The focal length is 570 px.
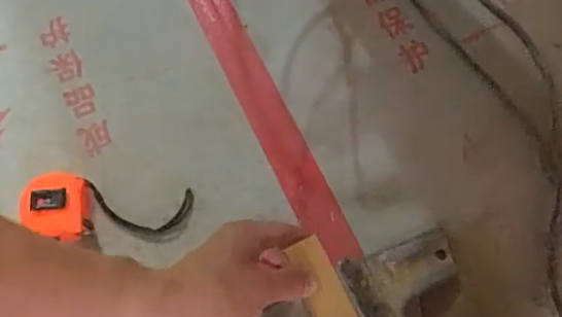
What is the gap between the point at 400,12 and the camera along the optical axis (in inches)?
25.57

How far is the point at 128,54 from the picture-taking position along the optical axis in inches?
25.29

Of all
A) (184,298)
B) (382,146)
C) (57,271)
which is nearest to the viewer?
(57,271)

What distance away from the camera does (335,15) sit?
2.136 ft

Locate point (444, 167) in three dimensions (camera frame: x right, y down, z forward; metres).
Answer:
(0.165, 0.009, 0.581)

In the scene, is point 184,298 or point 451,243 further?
point 451,243

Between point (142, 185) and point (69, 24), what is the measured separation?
0.218 metres

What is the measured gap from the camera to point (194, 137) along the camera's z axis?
0.613 meters

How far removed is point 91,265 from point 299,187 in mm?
289

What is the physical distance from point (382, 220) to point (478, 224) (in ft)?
0.301

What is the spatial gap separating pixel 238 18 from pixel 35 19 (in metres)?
0.236

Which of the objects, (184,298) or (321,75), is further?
(321,75)

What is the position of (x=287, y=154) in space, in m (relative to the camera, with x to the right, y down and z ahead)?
(0.007, -0.004, 0.596)

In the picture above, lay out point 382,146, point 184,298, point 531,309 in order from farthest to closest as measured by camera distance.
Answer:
point 382,146, point 531,309, point 184,298

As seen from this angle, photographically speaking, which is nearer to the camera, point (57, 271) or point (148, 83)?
point (57, 271)

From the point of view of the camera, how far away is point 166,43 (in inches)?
25.40

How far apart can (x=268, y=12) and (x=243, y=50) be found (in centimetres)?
5.3

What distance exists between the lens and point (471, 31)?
645 mm

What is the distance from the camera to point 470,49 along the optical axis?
0.639m

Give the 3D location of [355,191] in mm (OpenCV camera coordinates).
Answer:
(75, 34, 578)

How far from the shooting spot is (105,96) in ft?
2.056

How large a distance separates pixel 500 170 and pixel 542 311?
0.141 m

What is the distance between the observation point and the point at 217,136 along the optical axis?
0.613 m
